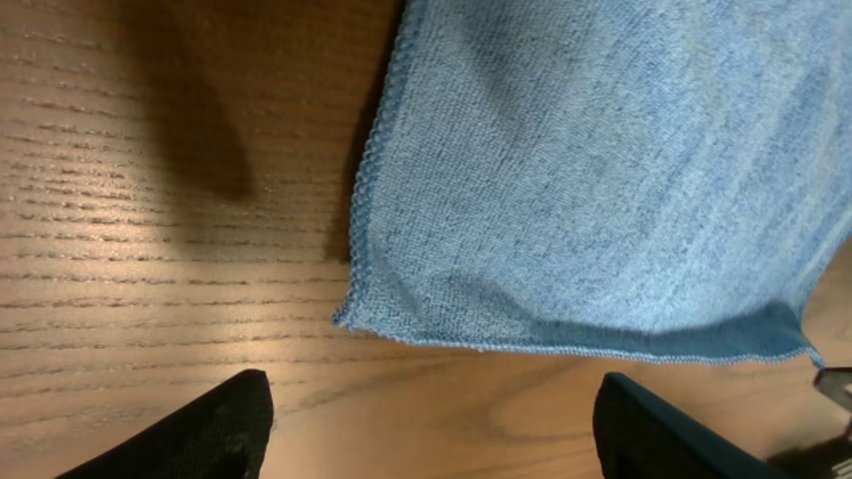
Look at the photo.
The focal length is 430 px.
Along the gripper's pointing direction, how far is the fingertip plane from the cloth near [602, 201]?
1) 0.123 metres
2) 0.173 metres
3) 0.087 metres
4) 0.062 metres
3)
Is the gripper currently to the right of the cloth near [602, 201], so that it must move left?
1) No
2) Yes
1)
